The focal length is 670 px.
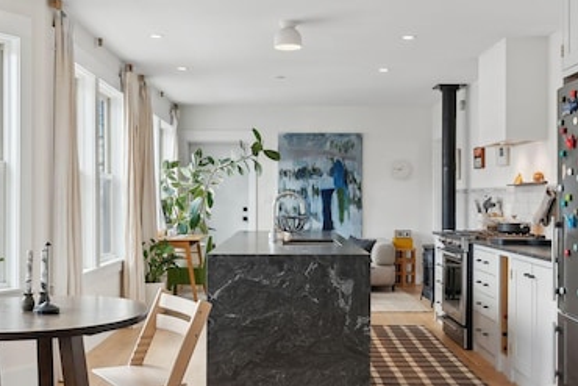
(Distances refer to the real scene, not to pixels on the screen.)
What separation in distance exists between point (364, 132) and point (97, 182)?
4554 millimetres

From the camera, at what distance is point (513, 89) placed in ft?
18.0

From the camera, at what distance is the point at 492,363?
4932 mm

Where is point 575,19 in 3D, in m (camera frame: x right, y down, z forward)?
(1.52, -0.92, 3.57)

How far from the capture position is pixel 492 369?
4.84 meters

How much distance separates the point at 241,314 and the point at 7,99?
6.92ft

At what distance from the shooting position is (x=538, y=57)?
552 cm

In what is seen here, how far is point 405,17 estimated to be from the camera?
4939 mm

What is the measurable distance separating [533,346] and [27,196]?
3.34m

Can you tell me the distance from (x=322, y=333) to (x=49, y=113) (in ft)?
7.85

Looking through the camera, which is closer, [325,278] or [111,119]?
[325,278]

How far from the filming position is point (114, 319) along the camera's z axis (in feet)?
8.83

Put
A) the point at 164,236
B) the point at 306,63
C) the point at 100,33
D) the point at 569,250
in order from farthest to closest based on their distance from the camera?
the point at 164,236 → the point at 306,63 → the point at 100,33 → the point at 569,250

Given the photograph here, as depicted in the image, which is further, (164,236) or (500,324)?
(164,236)

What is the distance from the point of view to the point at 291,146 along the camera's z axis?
9.44 meters

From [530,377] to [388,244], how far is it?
14.3 feet

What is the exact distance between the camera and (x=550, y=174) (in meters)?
5.49

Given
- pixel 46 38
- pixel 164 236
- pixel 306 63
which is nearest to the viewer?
pixel 46 38

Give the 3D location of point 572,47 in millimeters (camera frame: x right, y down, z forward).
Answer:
(1519, -778, 3607)

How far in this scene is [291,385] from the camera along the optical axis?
3.93 metres

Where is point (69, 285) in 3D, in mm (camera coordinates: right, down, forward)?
(-1564, 657, 4816)

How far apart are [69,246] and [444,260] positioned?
10.6ft

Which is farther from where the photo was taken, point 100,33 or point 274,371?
point 100,33
